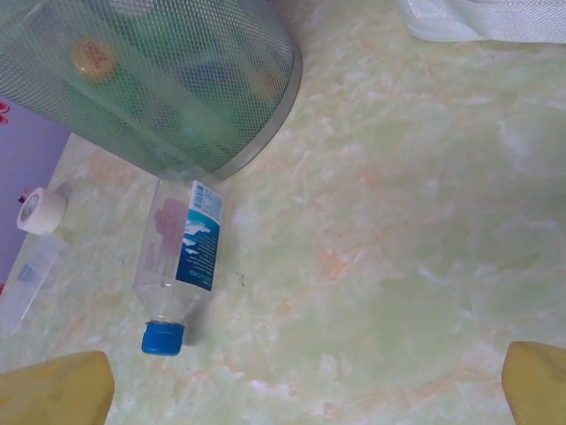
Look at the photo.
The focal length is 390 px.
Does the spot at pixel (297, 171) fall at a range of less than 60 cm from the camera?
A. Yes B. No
A
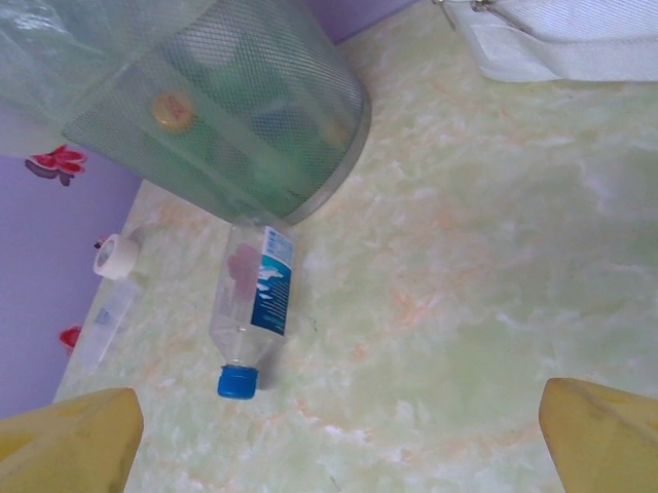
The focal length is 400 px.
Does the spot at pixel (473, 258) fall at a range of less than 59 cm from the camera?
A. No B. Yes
B
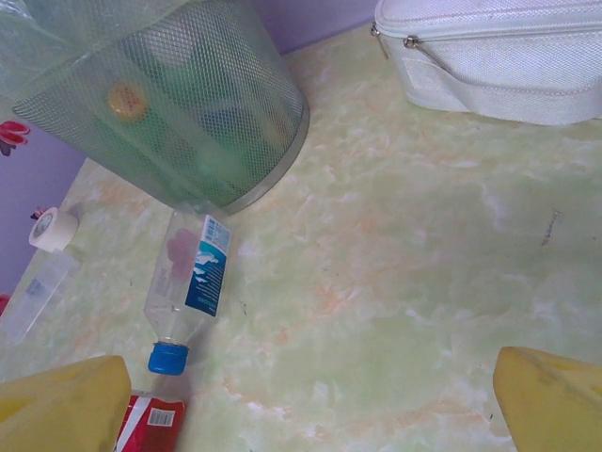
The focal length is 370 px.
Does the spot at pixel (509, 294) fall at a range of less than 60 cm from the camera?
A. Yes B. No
A
